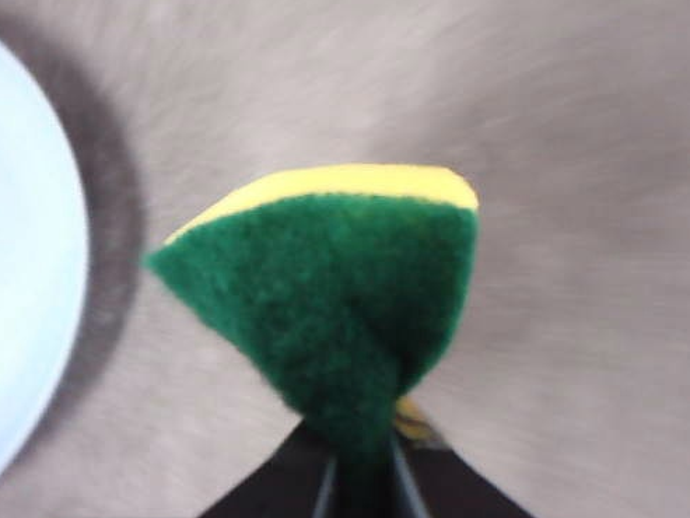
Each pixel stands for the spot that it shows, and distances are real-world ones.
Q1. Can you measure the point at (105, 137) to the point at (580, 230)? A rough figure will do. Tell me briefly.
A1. Around 179 mm, point to point.

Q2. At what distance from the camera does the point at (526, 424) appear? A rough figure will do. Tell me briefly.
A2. Its depth is about 220 mm.

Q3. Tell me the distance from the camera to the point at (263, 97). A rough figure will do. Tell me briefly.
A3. The camera is 242 mm from the point at (263, 97).

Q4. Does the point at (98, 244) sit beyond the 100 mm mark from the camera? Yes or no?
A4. Yes.

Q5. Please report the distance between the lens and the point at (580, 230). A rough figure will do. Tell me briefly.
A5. Depth: 232 mm.

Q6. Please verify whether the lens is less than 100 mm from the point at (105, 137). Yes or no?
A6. No.

